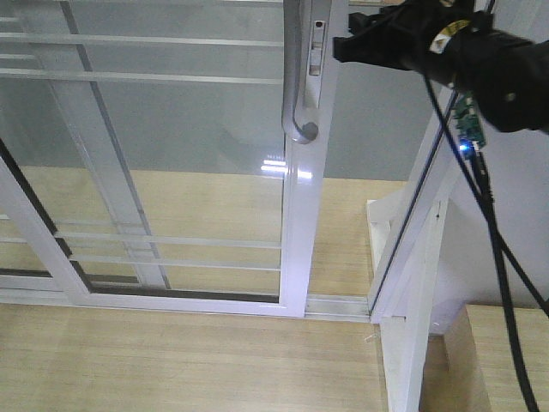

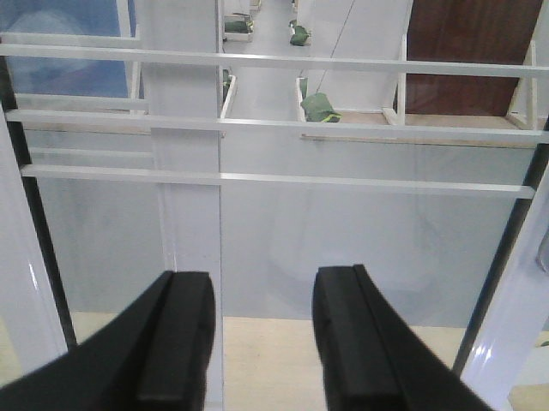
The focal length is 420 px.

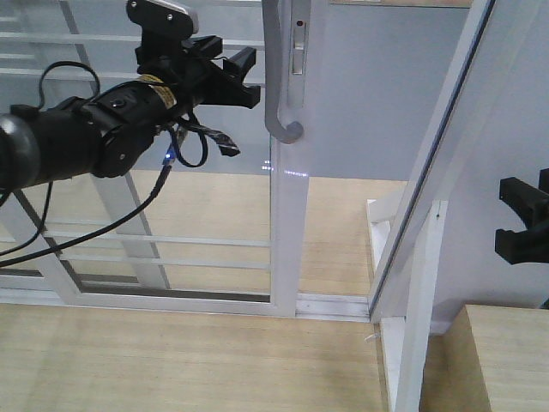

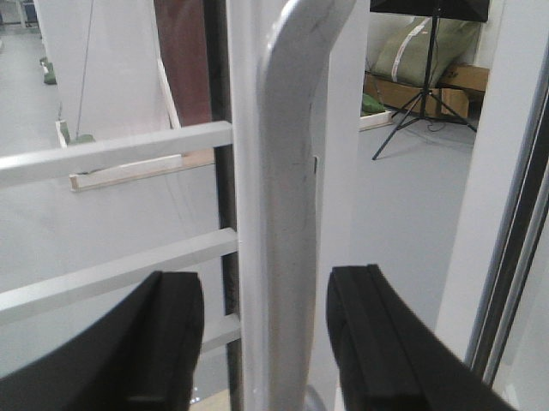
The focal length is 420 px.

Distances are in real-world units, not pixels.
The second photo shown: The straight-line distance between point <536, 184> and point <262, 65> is 33 cm.
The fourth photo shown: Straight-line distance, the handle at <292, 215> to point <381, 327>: 13 cm.
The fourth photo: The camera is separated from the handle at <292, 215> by 21 cm.
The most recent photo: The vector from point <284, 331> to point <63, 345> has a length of 18 cm.
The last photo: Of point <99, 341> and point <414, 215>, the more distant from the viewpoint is point <414, 215>.
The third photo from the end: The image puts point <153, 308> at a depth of 9 cm.
